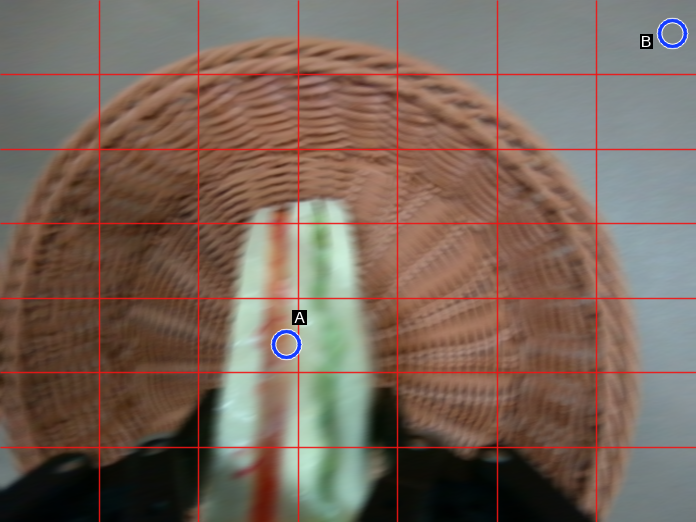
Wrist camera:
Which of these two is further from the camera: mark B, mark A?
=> Mark B is deeper.
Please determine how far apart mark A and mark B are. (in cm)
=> Looks like 22.9 cm.
